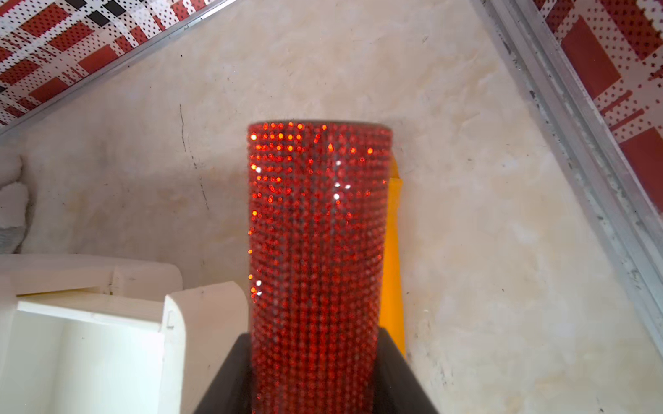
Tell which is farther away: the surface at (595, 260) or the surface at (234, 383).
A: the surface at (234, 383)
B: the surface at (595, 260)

B

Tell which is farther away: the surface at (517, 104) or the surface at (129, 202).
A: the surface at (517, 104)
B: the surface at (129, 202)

B

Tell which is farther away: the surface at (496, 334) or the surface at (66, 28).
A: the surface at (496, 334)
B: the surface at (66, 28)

B

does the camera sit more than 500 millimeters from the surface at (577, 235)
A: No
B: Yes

A

